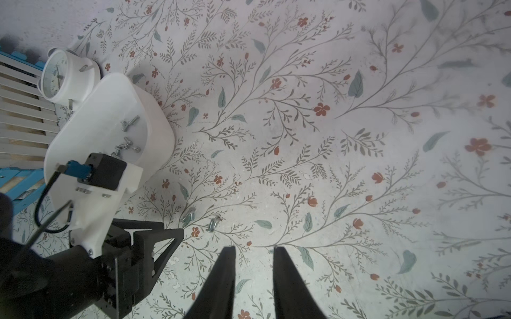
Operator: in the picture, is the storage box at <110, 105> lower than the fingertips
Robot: no
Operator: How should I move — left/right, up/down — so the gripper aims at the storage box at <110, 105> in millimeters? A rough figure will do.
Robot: 266 left, 19 up
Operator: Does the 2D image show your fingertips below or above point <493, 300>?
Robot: above
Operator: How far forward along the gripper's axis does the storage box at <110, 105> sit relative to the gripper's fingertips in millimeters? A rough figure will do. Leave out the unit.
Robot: 269
